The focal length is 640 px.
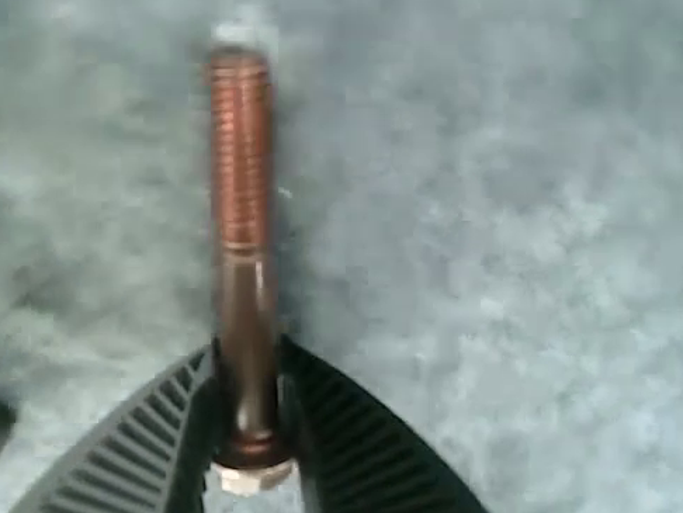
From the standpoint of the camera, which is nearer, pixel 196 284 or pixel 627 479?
pixel 196 284

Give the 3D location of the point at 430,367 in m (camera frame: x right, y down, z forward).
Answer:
(0.018, 0.023, 0.130)

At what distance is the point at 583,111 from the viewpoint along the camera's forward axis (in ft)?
0.358

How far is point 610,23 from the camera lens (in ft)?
0.339

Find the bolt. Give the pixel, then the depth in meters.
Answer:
(241, 204), 0.102 meters

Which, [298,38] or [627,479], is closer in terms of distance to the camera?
[298,38]

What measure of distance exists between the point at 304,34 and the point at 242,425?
67 mm

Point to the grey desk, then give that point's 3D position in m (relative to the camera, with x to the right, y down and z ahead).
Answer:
(526, 162), at (0.031, -0.016, 0.112)

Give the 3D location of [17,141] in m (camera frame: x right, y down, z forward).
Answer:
(-0.050, -0.018, 0.097)

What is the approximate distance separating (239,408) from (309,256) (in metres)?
0.030

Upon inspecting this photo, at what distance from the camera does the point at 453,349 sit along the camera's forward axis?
12.8cm

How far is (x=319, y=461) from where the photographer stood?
9.3 centimetres

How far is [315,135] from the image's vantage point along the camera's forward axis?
105 millimetres

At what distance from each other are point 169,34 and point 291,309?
53 mm

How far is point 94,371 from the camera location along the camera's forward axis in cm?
11.9

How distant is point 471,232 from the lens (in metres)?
0.116

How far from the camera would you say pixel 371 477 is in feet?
0.294
